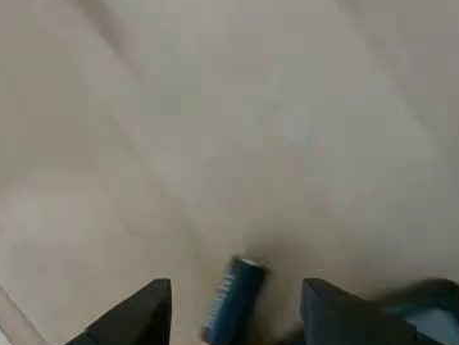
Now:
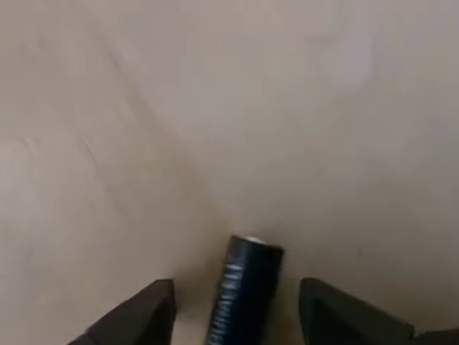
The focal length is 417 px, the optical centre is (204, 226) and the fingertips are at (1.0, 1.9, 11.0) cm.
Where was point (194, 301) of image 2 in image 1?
[192, 295]
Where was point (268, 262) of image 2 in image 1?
[257, 278]
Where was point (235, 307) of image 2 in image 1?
[226, 303]
